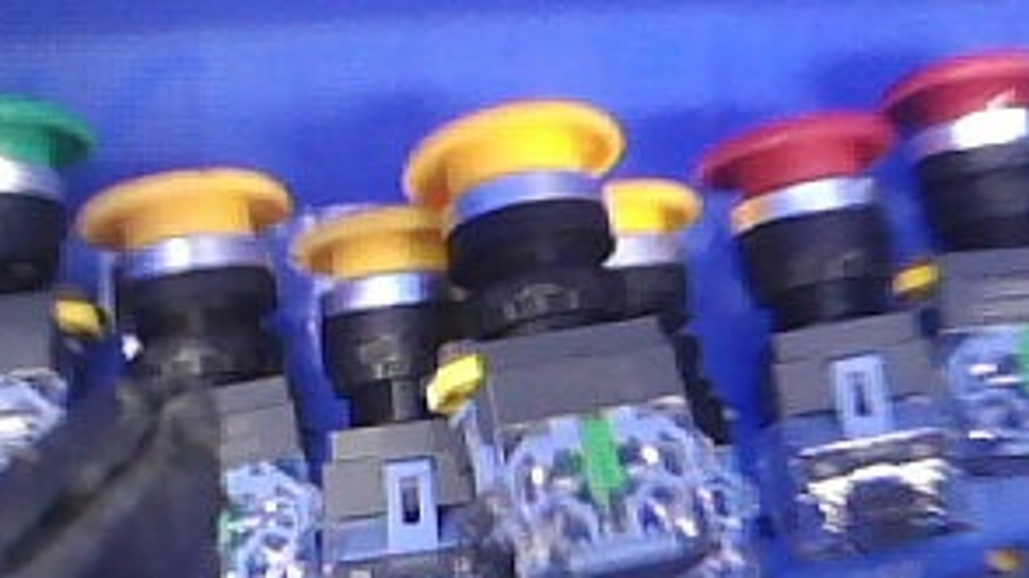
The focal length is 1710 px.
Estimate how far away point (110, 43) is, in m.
0.354
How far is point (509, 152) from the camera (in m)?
0.288
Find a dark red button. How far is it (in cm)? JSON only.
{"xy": [838, 141], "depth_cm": 31.5}
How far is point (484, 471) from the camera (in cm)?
27.3
